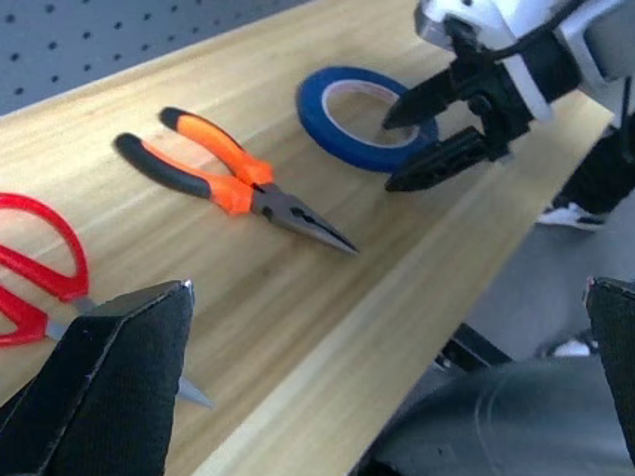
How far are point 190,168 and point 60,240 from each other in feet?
0.285

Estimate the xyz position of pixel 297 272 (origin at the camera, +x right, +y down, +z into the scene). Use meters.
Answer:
(-0.012, 0.021, 0.351)

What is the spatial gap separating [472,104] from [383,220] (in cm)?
9.5

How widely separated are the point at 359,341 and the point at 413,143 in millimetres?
181

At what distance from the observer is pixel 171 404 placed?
9.4 centimetres

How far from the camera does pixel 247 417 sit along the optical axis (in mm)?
287

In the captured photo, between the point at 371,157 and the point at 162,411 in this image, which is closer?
the point at 162,411

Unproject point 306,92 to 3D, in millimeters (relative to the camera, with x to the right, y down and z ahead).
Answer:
(-9, -111, 449)

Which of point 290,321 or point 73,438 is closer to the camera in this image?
point 73,438

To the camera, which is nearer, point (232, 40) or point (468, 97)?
point (468, 97)

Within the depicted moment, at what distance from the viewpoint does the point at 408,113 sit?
0.435 metres

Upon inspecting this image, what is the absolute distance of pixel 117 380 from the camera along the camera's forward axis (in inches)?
2.93

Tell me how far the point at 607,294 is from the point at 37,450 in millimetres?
88

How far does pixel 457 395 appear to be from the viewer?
470 millimetres

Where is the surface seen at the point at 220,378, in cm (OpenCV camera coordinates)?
(-4.9, 7.2, 29.6)

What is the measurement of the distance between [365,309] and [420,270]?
54 mm

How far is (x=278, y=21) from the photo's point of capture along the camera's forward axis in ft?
1.711

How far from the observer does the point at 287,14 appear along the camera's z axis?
1.749 ft

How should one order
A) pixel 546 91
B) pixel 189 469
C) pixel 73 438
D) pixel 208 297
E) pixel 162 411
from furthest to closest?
pixel 546 91 → pixel 208 297 → pixel 189 469 → pixel 162 411 → pixel 73 438

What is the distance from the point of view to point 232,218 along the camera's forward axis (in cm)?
36.4

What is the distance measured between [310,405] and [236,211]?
127 millimetres

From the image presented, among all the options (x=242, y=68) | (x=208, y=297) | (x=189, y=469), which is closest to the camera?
(x=189, y=469)

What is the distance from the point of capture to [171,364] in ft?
0.311
